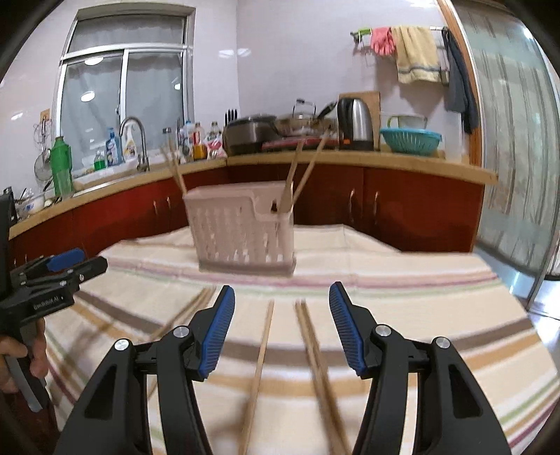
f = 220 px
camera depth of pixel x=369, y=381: 16.5 cm
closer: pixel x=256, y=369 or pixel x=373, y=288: pixel x=256, y=369
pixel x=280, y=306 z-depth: 29.1 cm
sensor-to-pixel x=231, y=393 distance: 16.8 cm
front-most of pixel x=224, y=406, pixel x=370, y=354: pixel x=370, y=354
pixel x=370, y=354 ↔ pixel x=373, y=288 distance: 26.9 cm
